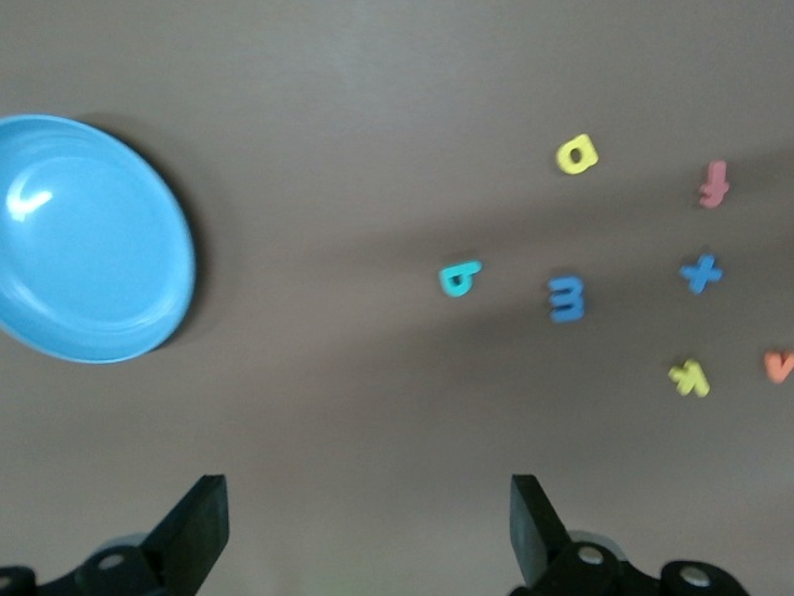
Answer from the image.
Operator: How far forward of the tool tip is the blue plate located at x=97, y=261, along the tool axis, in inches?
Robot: 9.4 inches
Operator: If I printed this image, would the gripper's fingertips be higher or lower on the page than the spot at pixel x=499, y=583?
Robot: higher
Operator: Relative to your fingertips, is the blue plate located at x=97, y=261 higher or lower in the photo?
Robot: higher
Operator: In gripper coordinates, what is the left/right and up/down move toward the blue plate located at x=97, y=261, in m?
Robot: left 0.242 meters / up 0.077 meters
